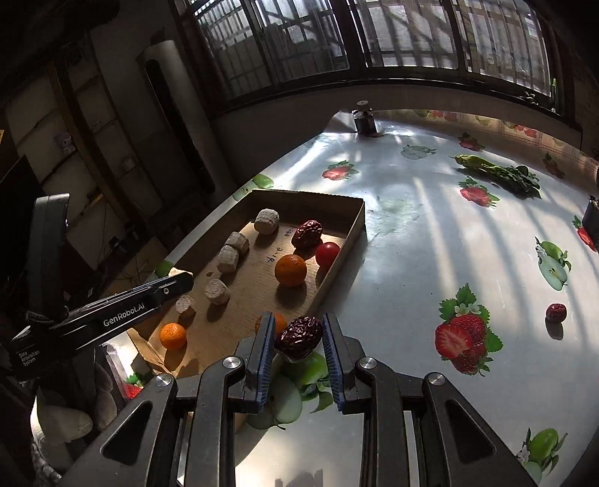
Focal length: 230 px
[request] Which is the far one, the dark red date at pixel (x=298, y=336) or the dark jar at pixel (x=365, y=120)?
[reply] The dark jar
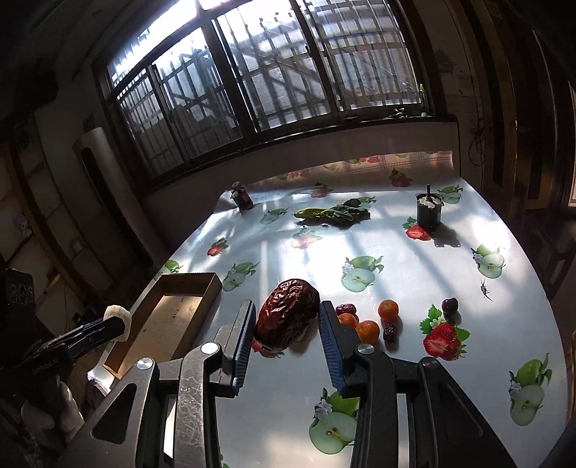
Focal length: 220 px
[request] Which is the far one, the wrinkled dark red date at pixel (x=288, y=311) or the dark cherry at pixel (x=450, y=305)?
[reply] The dark cherry
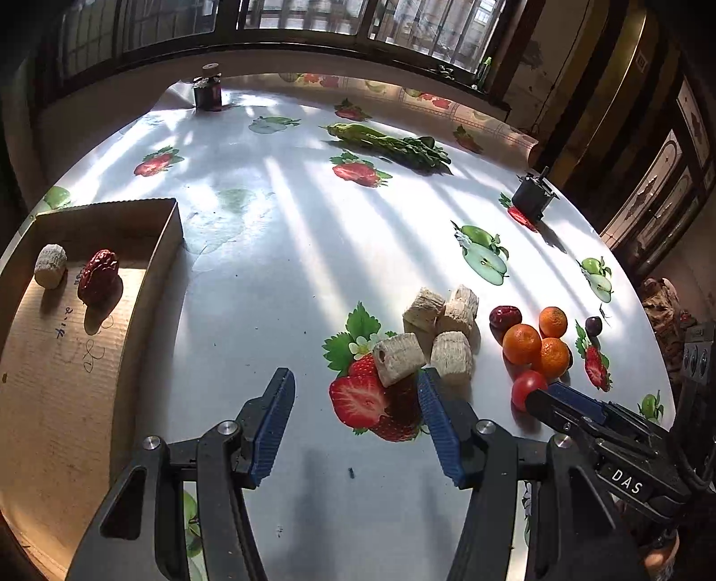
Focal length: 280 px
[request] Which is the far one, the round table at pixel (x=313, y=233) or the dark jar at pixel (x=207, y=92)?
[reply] The dark jar
